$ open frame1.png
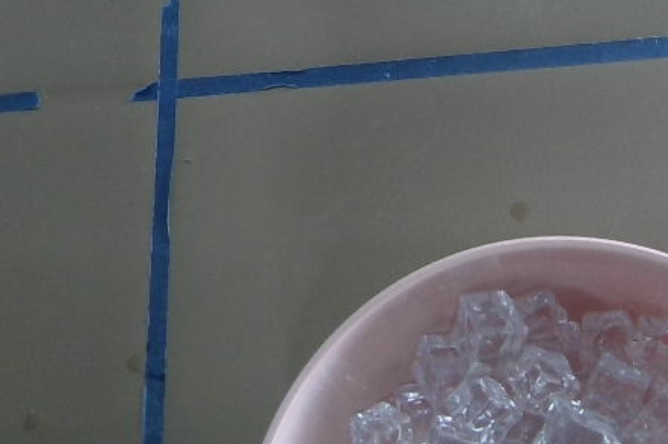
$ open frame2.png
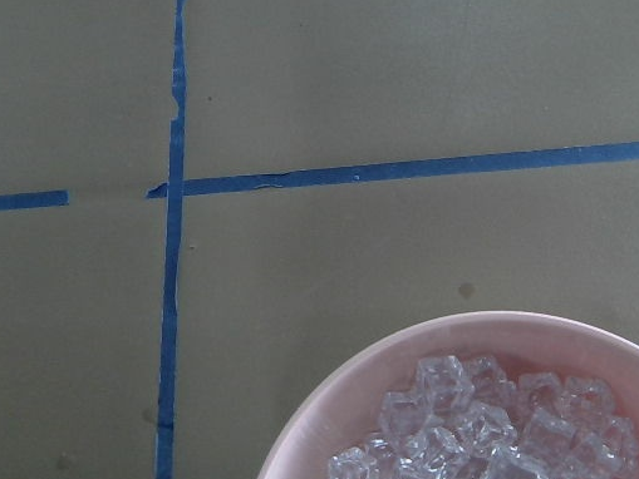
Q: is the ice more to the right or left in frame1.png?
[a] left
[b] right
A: [b]
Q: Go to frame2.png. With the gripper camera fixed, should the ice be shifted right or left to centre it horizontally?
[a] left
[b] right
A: [a]
